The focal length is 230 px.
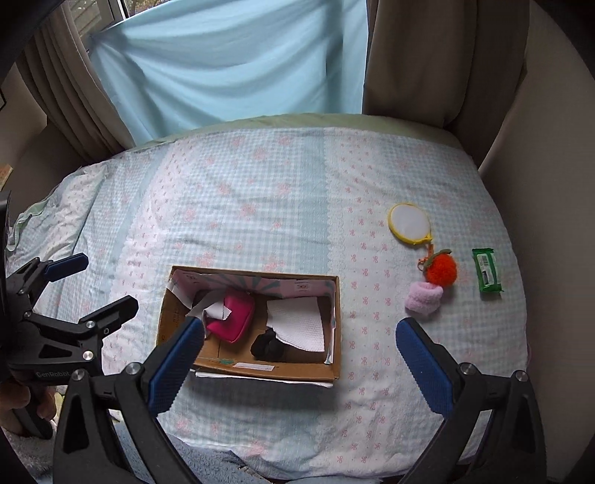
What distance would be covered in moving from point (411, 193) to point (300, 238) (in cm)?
31.9

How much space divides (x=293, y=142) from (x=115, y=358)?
80.3 centimetres

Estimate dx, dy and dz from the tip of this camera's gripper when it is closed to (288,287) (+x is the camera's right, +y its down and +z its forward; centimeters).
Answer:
(-1.9, 2.2, 27.4)

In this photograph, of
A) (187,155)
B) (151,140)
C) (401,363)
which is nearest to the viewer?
(401,363)

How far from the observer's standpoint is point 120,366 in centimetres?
39.2

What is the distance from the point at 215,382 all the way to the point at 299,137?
0.69 m

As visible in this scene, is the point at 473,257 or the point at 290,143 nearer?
the point at 473,257

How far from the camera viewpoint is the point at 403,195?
1.731 feet

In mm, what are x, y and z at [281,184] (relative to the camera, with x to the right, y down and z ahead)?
(-44, -182, 575)

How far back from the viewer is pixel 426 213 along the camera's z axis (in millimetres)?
501

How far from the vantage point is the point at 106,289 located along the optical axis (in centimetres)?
49.2

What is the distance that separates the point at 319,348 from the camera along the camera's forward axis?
0.38 m

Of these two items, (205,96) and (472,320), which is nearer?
(472,320)

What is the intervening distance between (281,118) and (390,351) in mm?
787

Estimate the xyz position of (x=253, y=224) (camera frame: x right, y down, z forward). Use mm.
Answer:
(-106, -72, 533)

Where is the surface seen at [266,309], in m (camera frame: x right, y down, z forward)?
(-0.064, 0.110, 0.444)

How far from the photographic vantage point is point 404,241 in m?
0.48

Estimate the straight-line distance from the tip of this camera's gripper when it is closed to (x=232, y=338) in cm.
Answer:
31.2

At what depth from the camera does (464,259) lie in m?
0.44

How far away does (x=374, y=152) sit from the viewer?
0.60 m

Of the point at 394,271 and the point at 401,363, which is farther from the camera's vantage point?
the point at 394,271

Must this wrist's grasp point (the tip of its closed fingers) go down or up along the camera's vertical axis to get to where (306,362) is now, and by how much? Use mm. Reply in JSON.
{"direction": "down", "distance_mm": 162}

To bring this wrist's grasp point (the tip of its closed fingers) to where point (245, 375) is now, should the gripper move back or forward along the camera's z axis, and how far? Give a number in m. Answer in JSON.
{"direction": "forward", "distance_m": 0.178}

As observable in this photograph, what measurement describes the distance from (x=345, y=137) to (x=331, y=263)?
1.365 feet

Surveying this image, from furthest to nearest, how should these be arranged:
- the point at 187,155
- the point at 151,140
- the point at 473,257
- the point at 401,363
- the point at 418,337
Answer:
1. the point at 151,140
2. the point at 187,155
3. the point at 473,257
4. the point at 401,363
5. the point at 418,337

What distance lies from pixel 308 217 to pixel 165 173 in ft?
1.77

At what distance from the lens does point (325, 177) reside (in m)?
0.57
